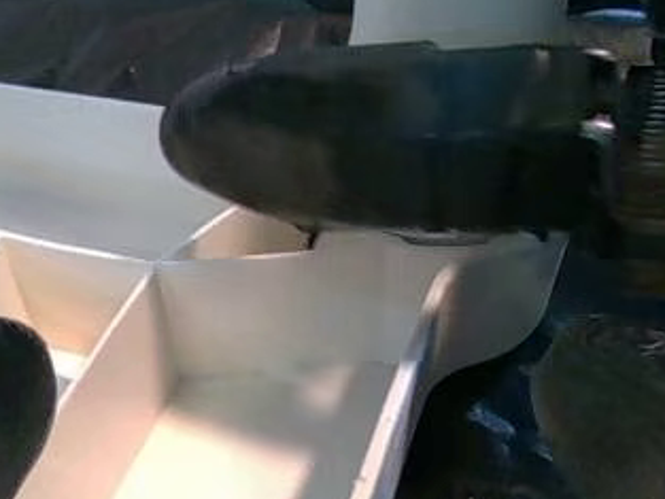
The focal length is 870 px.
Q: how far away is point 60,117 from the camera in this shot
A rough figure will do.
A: 21 centimetres
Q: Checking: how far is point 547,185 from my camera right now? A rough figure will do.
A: 13 centimetres
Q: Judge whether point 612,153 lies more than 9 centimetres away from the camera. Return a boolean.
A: True
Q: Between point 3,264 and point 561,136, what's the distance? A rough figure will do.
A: 11 centimetres
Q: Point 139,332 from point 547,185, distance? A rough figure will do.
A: 8 centimetres
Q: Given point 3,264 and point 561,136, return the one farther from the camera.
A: Point 3,264
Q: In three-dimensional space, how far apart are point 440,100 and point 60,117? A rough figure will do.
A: 12 centimetres
